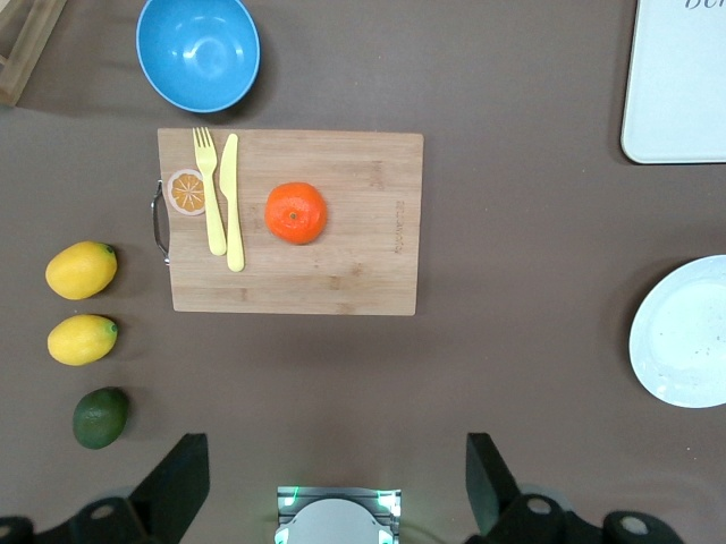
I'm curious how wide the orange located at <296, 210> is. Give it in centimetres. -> 7.0
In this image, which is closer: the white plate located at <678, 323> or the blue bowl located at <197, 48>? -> blue bowl
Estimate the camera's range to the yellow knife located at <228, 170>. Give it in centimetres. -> 54.9
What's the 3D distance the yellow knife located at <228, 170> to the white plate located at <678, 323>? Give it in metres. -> 0.651
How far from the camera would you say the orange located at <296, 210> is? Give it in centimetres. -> 50.8
